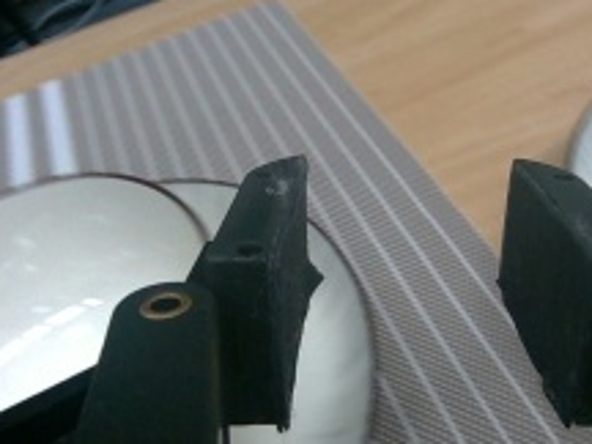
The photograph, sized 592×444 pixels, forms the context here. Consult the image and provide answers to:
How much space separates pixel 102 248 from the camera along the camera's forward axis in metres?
0.210

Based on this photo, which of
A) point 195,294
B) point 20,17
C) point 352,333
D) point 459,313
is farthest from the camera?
point 20,17

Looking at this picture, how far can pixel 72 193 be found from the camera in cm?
20.2

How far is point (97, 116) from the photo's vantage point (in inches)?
13.98

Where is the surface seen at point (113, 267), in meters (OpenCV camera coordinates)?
(-0.062, 0.015, 0.211)

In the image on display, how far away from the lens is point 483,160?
0.264 metres

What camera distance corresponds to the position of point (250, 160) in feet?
0.985

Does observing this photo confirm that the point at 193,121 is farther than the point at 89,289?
Yes

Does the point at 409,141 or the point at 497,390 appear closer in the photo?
the point at 497,390

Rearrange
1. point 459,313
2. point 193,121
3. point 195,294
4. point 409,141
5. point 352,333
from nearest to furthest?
1. point 195,294
2. point 352,333
3. point 459,313
4. point 409,141
5. point 193,121

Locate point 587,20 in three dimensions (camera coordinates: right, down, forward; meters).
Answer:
(0.163, -0.112, 0.312)

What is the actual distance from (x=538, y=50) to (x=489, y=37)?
0.098 feet

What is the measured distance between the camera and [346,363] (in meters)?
0.196

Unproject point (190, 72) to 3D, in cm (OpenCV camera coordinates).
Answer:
(-6.3, -9.1, 36.4)

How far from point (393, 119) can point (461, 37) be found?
0.252 ft

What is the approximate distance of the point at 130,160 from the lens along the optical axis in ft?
1.054

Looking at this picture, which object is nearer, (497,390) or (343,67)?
(497,390)

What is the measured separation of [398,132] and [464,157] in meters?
0.037

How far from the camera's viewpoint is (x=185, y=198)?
0.820 feet

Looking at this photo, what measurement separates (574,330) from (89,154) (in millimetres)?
309

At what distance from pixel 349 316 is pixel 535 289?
12.8 cm

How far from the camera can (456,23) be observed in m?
0.338

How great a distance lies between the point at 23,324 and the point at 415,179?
164 millimetres
